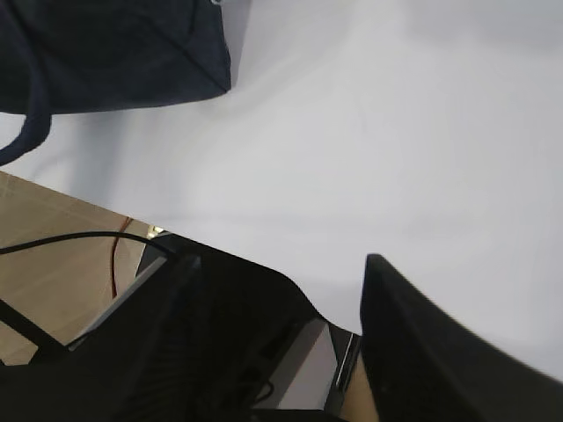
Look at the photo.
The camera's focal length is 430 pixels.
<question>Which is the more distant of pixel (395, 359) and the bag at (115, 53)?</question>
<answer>The bag at (115, 53).</answer>
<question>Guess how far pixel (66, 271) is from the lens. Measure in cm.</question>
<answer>I'd say 145.7 cm.</answer>
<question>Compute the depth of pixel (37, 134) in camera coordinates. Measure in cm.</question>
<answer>27.9 cm from the camera.</answer>
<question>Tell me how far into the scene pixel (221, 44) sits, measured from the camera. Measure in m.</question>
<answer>Around 0.343 m.</answer>
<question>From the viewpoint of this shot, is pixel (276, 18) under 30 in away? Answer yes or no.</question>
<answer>Yes.</answer>
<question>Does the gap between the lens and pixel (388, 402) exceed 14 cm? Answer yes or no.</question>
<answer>No.</answer>
